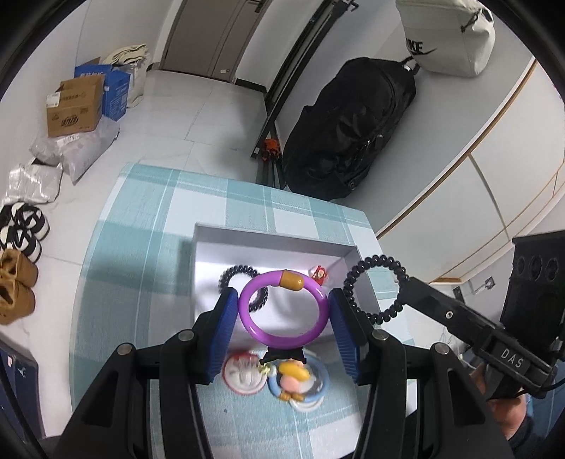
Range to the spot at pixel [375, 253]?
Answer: about 36.6 cm
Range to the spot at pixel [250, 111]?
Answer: about 152.1 cm
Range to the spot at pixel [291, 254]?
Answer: about 23.7 cm
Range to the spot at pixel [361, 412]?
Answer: about 18.3 cm
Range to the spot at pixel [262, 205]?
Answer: about 31.4 cm
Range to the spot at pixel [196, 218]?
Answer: about 25.0 cm
